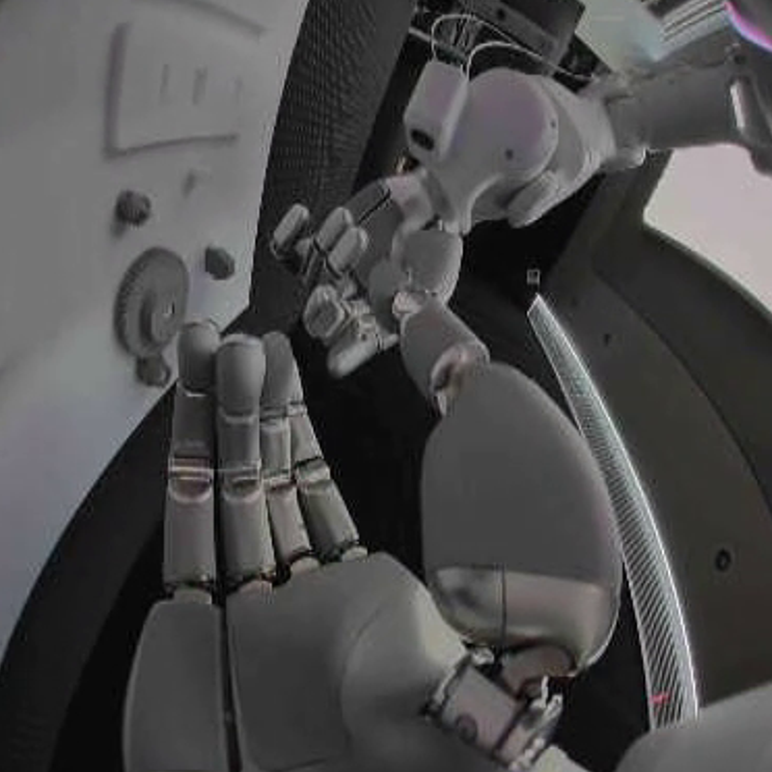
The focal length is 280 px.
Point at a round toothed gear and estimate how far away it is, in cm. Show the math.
Location: (152, 297)
Opposite edges: (141, 358), (160, 248)
Span in pixels = √((160 − 141)² + (358 − 248)²) = 112 px
Physical span ≈ 5.9 cm
Depth = focal length × physical span / span in pixels = 280 × 5.9 / 112 = 14.8 cm
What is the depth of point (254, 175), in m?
0.213
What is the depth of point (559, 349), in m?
2.019
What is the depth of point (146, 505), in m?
0.226
